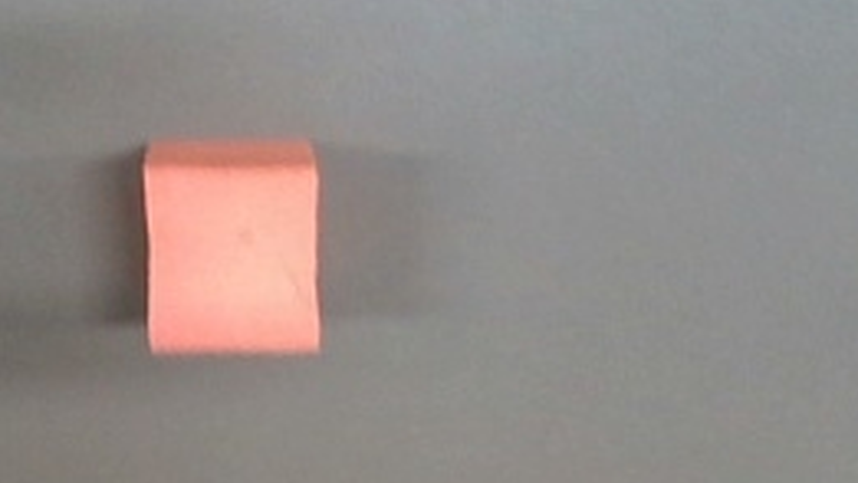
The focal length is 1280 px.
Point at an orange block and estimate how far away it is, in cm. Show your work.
Pixel: (231, 205)
Edges: (149, 248), (317, 248)
Span in the image = 317 - 149 = 168 px
Physical span: about 5.6 cm
Distance = focal length * physical span / span in the image = 1280 * 5.6 / 168 = 42.7 cm
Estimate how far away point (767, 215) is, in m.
0.481
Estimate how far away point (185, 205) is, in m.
0.418
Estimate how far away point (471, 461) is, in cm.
51.2
